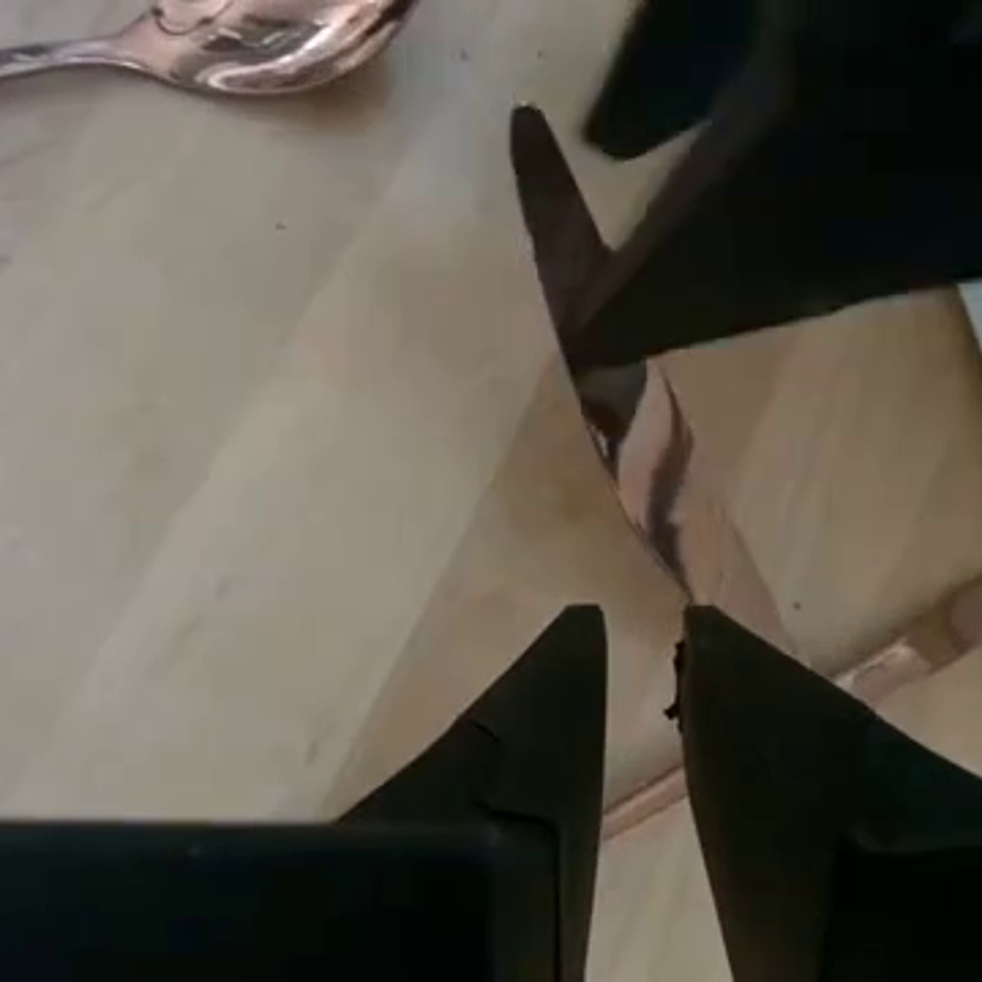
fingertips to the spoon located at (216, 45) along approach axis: 9 cm.
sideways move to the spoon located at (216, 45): Left 8 cm.
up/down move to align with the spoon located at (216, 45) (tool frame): Up 8 cm.
